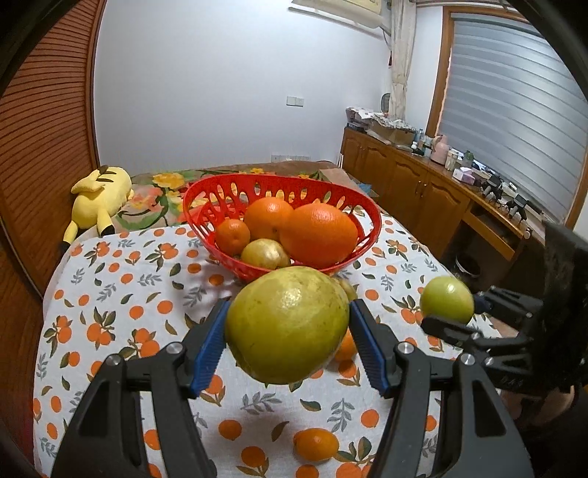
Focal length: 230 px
> What distance separates the small mandarin at (232, 236) from the camera?
0.27 meters
> which is deeper point (260, 395) or the orange-print tablecloth at (121, 279)
the orange-print tablecloth at (121, 279)
> Between the orange-print tablecloth at (121, 279) and the small mandarin at (232, 236), what's the distance?
0.18 meters
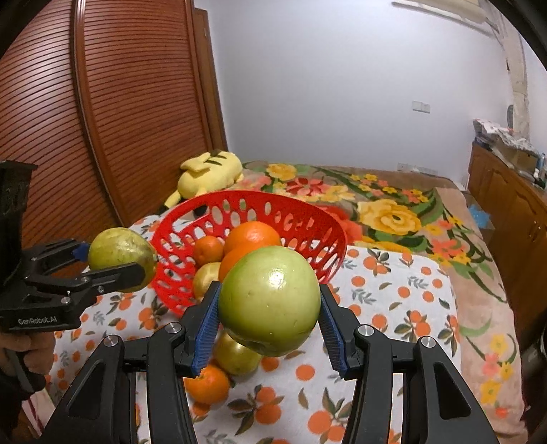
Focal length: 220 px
> What distance separates the round green apple at (269, 302) from the camera?
0.08 meters
> which is deeper point (250, 134) or point (398, 289)
point (250, 134)
> Between the round green apple at (269, 302) and point (398, 289), what's the distance?
0.27 meters
